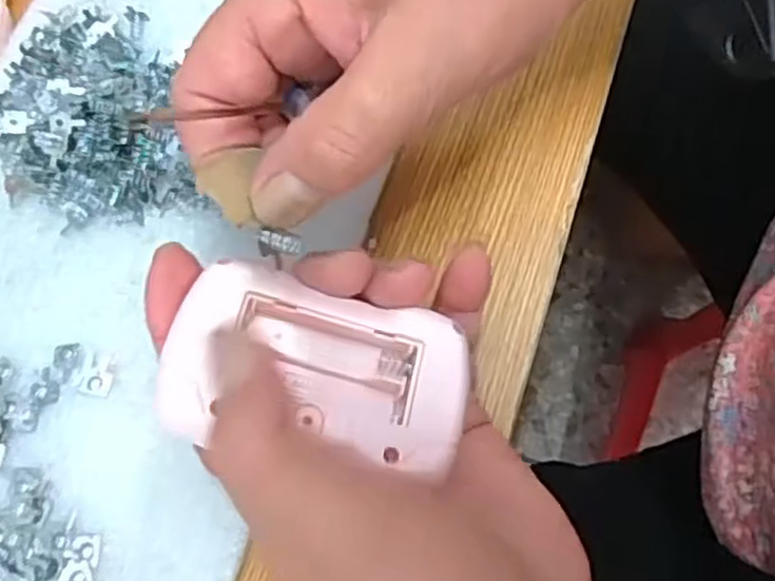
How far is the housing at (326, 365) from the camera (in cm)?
21.4
